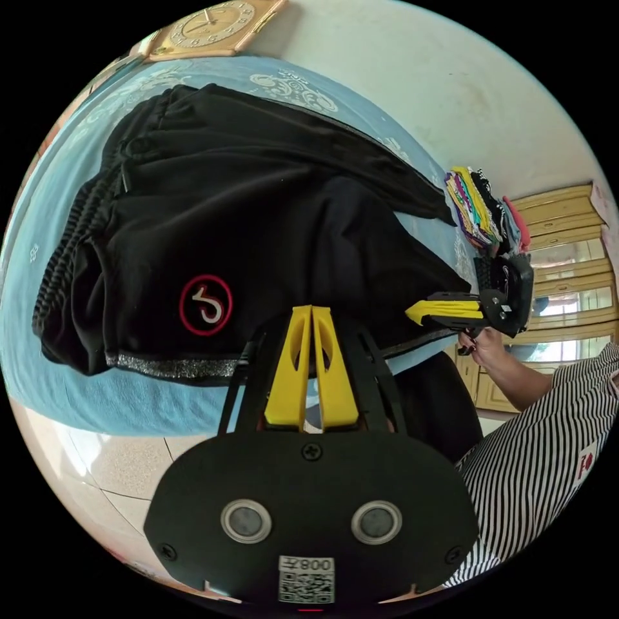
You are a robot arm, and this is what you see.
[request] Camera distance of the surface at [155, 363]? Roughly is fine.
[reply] Roughly 119 mm from the viewpoint.
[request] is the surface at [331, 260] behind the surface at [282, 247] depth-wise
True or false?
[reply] true
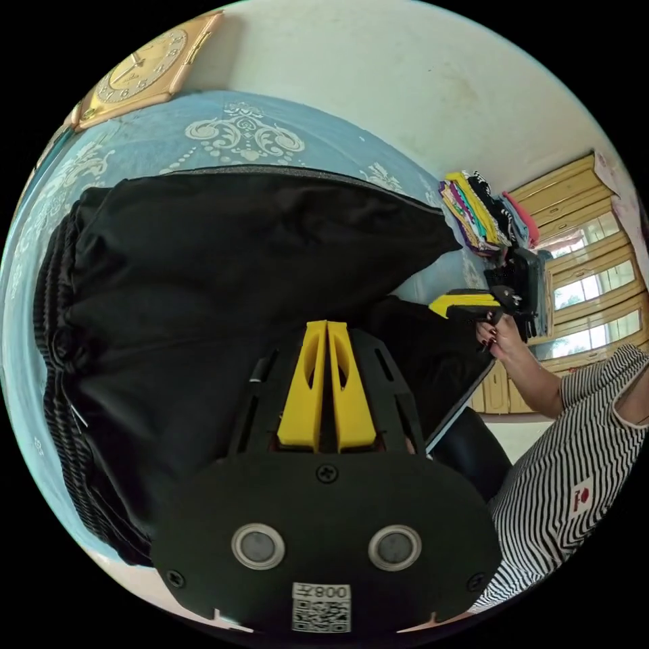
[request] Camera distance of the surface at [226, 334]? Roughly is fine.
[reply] Roughly 163 mm from the viewpoint.
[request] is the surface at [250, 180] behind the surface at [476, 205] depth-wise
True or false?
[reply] false
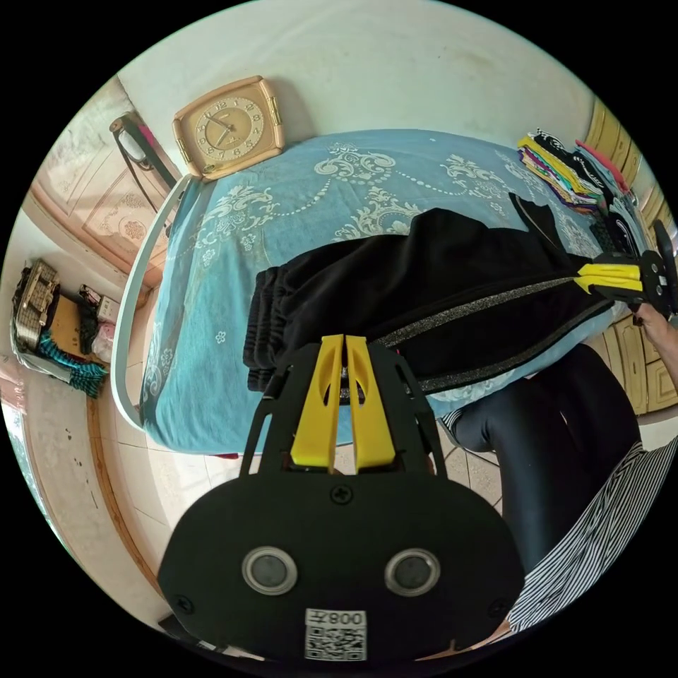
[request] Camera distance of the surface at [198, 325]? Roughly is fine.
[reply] Roughly 364 mm from the viewpoint.
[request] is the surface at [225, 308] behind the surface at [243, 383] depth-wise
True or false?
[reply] true
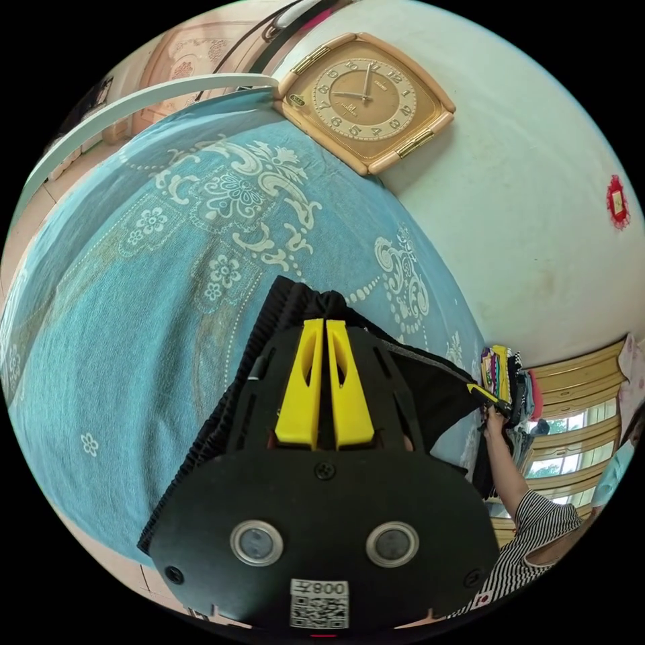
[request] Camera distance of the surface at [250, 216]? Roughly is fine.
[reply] Roughly 232 mm from the viewpoint.
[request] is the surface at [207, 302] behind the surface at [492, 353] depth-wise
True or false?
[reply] false
